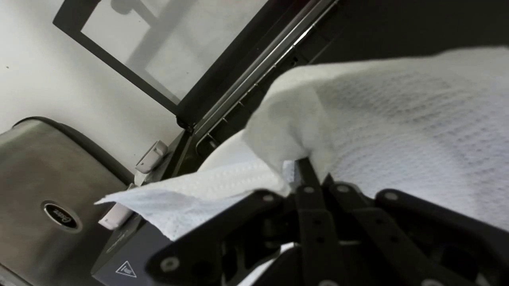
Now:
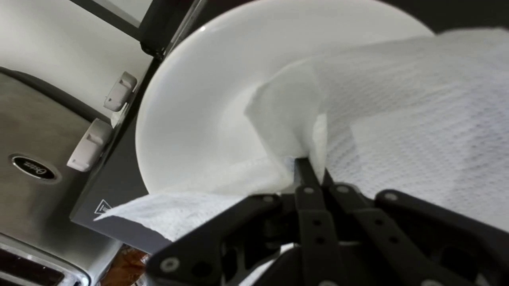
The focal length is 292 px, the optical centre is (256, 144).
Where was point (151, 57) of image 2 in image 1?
[183, 129]
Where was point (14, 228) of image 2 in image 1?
[30, 273]
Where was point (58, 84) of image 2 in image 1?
[95, 139]
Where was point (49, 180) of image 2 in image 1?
[70, 228]
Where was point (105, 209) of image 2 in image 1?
[126, 271]
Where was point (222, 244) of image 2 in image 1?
on the gripper
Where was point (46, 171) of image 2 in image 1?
[70, 219]
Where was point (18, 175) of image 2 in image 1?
[45, 221]
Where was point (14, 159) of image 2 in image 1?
[46, 206]
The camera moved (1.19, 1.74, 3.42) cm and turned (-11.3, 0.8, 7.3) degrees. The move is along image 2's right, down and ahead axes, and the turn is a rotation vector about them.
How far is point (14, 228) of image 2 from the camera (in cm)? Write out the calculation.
Match in image 1: (30, 273)
Lens distortion: small
Corrected for the turn = (30, 273) rotated by (11.3, -0.8, -7.3) degrees = (54, 235)
Shift in x = 54 − 14 = 40 px
Pixels from centre = 54 − 256 = -202 px
Depth = (focal length × move right − pixels from centre × move ahead) ÷ shift = (292 × 1.19 − (-202) × 3.42) ÷ 40 = (347.48 − (-690.84)) ÷ 40 = 1038.32 ÷ 40 = 26.0 cm
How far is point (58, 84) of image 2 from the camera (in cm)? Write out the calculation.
Match in image 1: (95, 139)
Lens distortion: small
Corrected for the turn = (95, 139) rotated by (11.3, -0.8, -7.3) degrees = (84, 102)
Shift in x = 84 − 58 = 26 px
Pixels from centre = 84 − 256 = -172 px
Depth = (focal length × move right − pixels from centre × move ahead) ÷ shift = (292 × 1.19 − (-172) × 3.42) ÷ 26 = (347.48 − (-588.24)) ÷ 26 = 935.72 ÷ 26 = 36.0 cm
